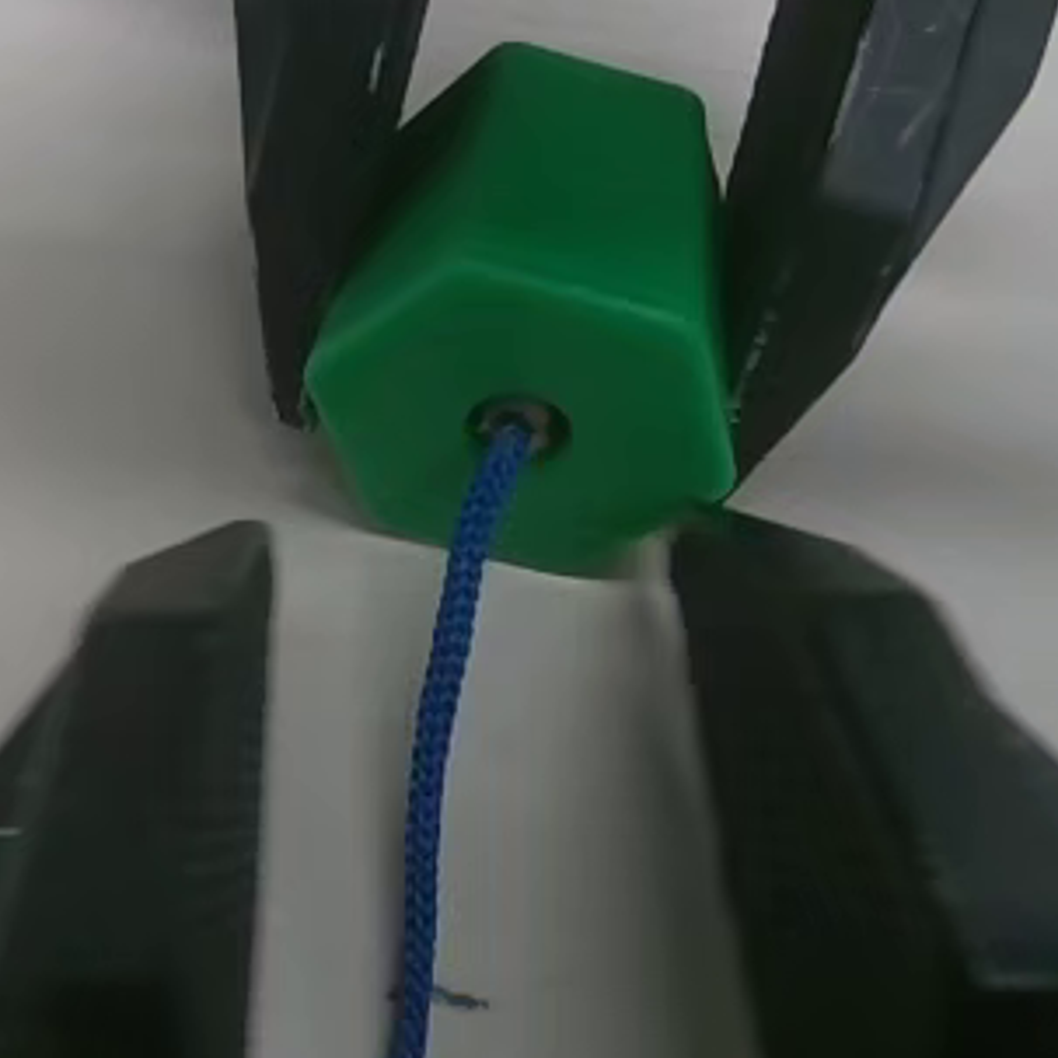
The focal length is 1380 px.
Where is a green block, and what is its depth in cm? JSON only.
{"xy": [539, 274], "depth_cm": 8.8}
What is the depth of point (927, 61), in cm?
9.0
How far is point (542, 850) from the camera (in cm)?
9.4
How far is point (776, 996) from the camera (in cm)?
7.6
